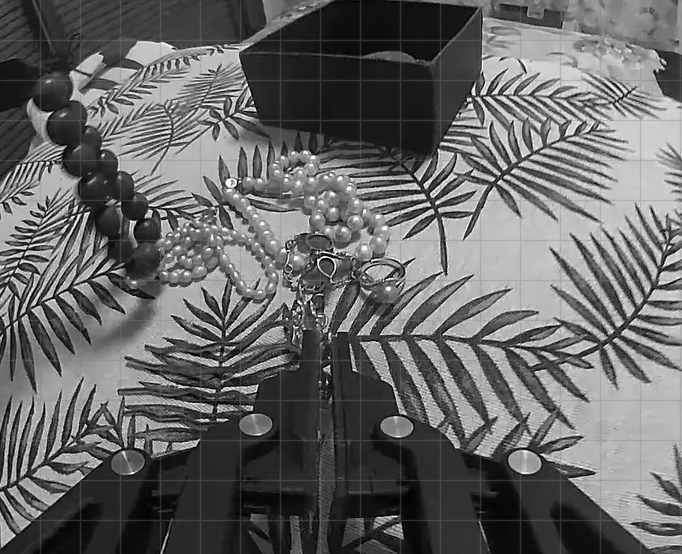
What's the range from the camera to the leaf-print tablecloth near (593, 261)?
It's 0.163 m away.
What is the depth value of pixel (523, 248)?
Approximately 0.174 m.
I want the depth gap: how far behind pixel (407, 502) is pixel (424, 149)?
My estimate is 0.151 m.
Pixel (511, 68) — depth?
Roughly 0.278 m.
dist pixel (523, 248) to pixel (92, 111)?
Roughly 0.443 m in a straight line.
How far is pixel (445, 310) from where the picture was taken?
Pixel (445, 310) sits about 0.161 m away.
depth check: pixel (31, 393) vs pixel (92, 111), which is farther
Pixel (92, 111) is the more distant one.
